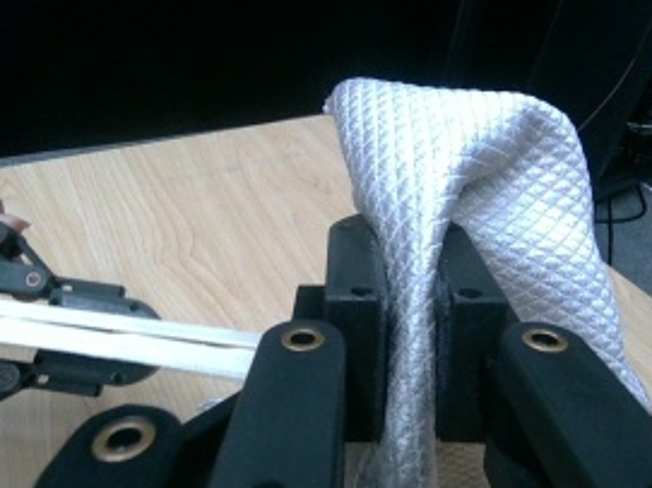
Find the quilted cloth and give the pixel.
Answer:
[470, 174]

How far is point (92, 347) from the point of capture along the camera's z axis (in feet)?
0.499

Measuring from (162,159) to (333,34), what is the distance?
97.8cm

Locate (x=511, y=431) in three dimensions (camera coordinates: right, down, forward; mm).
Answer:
(25, 25, 69)

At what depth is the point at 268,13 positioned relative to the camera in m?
1.298

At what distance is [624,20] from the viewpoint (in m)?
1.201

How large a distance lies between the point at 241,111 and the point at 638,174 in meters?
1.287

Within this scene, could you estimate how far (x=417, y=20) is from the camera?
1464 millimetres

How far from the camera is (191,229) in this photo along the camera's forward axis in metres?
0.477

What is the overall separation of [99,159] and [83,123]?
33.69 inches

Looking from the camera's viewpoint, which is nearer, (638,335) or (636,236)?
(638,335)

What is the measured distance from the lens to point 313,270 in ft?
1.483

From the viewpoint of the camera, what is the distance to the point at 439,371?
0.081 meters

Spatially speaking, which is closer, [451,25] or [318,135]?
[318,135]

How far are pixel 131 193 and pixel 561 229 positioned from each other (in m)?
0.466

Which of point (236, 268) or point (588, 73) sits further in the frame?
point (588, 73)

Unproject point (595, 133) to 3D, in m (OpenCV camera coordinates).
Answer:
(0.739, -0.303, 1.401)

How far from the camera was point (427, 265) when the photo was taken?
0.088 meters
